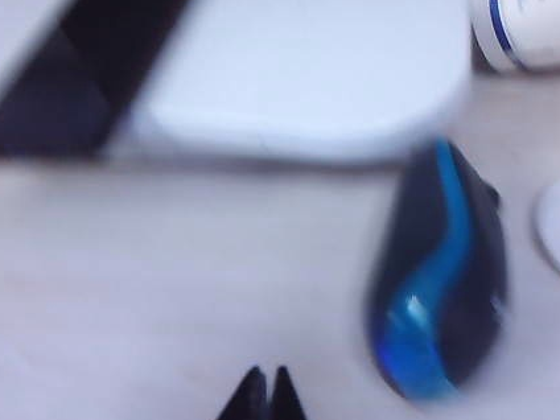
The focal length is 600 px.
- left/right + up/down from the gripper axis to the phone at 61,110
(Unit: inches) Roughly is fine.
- You'd move 5 in left and 2 in down.
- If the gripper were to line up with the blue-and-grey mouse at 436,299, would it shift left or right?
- The answer is right.
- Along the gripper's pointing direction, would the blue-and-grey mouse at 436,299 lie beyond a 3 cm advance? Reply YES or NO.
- YES.
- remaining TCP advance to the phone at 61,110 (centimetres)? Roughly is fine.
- It's 18 cm.
